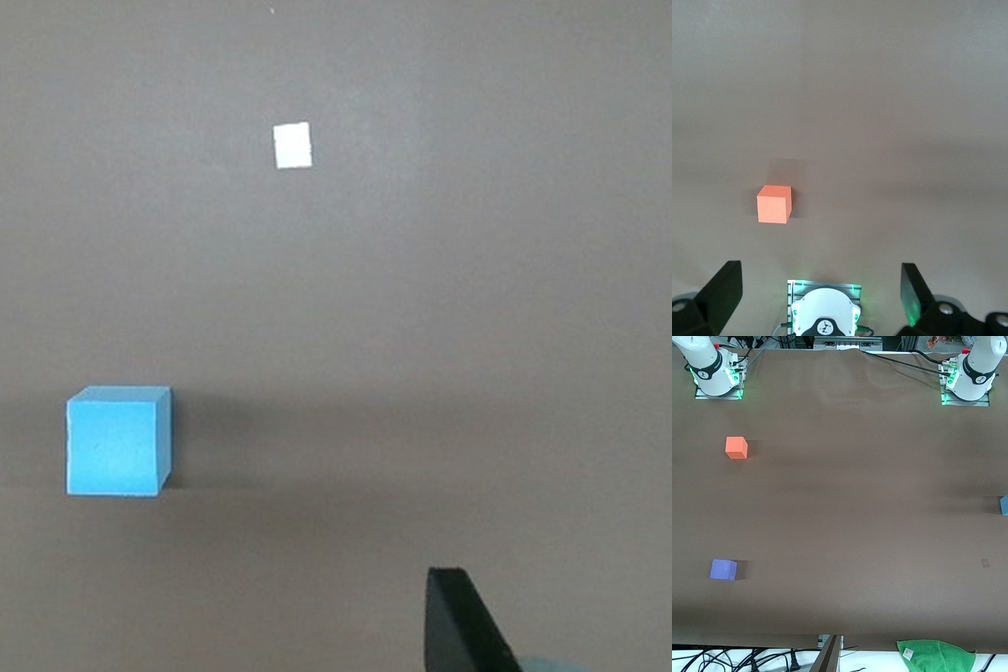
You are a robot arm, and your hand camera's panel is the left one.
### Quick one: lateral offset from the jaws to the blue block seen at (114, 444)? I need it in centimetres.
Left: 7.8 cm

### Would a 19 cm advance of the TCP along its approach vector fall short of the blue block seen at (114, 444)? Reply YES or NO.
YES

